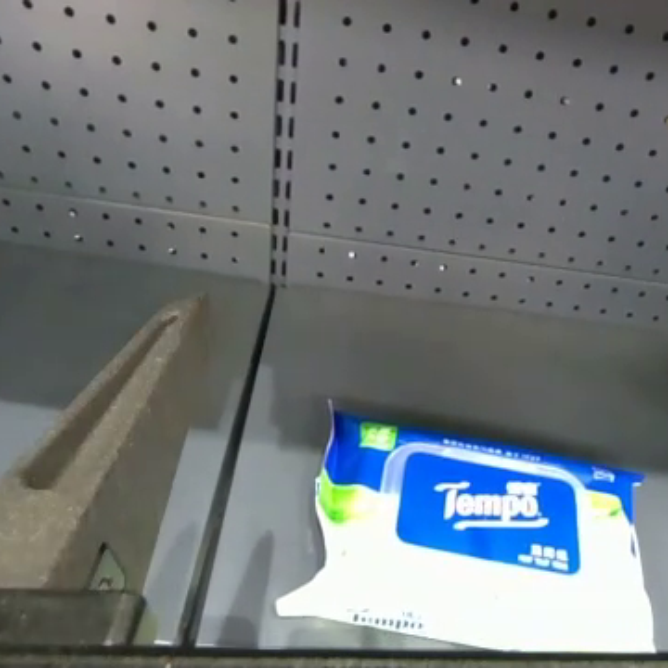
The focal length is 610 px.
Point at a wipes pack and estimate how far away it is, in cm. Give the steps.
Pixel: (479, 527)
Opposite edges: (317, 514), (638, 566)
Apparent size = √((638 - 317)² + (566 - 514)²) = 325 px
Real size ≈ 17.6 cm
Depth = focal length × real size / apparent size = 610 × 17.6 / 325 = 33.0 cm
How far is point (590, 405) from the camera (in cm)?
46.6
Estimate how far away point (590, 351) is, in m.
0.511
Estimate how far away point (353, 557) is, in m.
0.296
